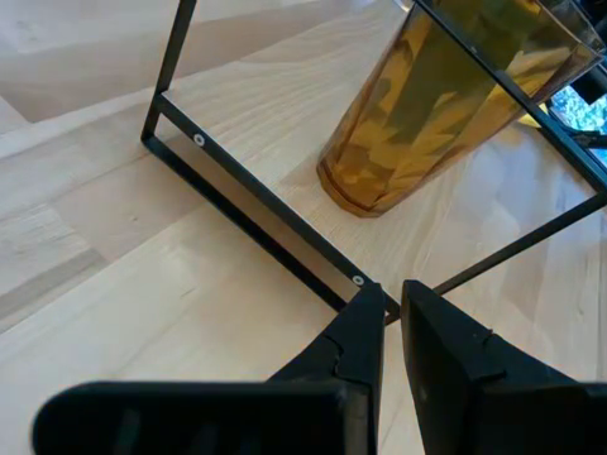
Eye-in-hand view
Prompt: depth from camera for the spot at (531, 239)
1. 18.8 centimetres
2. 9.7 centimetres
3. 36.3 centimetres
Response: 1. 18.8 centimetres

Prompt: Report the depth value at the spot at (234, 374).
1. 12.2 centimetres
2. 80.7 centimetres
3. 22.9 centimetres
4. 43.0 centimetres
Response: 3. 22.9 centimetres

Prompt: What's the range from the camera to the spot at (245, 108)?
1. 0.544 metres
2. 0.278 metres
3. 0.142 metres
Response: 2. 0.278 metres

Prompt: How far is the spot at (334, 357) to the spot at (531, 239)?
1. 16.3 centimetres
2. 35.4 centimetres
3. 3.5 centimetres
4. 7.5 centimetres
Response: 1. 16.3 centimetres

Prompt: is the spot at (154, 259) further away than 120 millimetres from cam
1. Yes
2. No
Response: 1. Yes

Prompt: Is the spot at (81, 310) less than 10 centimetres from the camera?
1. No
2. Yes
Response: 1. No

